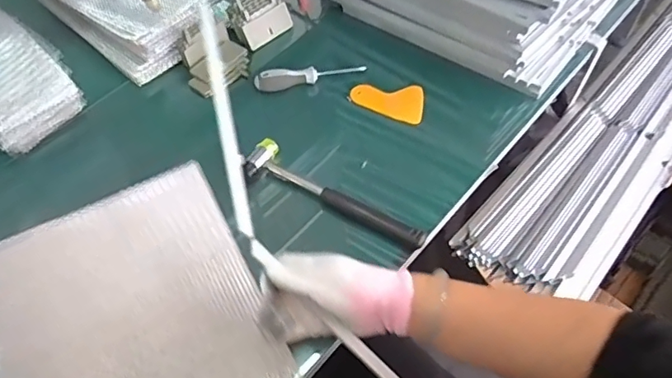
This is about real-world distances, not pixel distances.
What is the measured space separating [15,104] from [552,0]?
0.63m

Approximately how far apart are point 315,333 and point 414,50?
48.8 centimetres

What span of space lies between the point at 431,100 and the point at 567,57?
0.20 metres

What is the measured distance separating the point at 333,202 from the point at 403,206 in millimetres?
469

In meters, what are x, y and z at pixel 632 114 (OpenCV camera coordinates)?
(0.486, -0.121, 0.867)

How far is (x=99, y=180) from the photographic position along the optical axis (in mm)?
752

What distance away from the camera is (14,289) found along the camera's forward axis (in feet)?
1.77

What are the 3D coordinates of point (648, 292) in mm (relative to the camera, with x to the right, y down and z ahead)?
(693, 233, 1161)

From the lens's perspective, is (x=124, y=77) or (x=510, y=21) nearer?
(x=510, y=21)

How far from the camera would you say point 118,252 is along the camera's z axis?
22.92 inches

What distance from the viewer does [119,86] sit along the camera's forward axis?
0.75 metres

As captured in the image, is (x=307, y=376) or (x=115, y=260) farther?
(x=115, y=260)

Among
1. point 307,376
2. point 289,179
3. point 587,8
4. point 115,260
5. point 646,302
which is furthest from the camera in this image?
point 646,302

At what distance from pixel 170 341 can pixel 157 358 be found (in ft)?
0.07

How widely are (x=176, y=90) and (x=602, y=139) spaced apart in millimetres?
686

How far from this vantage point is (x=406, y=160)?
96.6cm

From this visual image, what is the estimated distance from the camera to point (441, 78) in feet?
2.62

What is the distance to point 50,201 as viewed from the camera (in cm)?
73.1

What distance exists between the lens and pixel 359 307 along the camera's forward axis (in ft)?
1.48

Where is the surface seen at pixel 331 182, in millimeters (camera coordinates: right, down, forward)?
(-12, -13, 1093)

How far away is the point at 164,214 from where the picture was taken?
2.008ft

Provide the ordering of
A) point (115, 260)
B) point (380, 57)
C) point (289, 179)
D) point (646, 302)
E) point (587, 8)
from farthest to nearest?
point (646, 302)
point (380, 57)
point (587, 8)
point (289, 179)
point (115, 260)

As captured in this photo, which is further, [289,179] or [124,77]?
[124,77]
